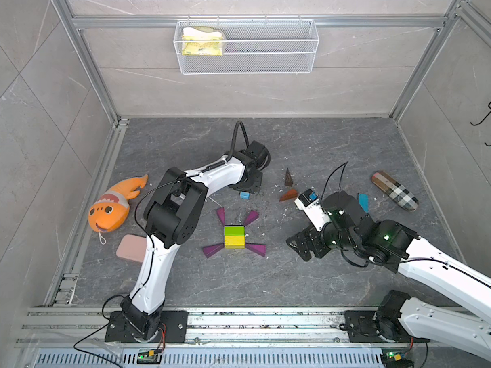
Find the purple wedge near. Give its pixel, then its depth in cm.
(209, 250), 85.8 cm
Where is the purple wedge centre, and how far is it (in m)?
(261, 249), 0.865 m
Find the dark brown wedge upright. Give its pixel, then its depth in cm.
(288, 181), 100.4 cm
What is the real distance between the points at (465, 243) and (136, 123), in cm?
124.0
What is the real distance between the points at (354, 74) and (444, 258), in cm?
77.1
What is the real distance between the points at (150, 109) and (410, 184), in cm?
103.9
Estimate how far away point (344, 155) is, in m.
1.11
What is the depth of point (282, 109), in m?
1.25
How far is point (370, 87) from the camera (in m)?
1.16
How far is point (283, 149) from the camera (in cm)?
112.8
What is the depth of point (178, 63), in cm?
92.8
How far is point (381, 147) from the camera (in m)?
1.14
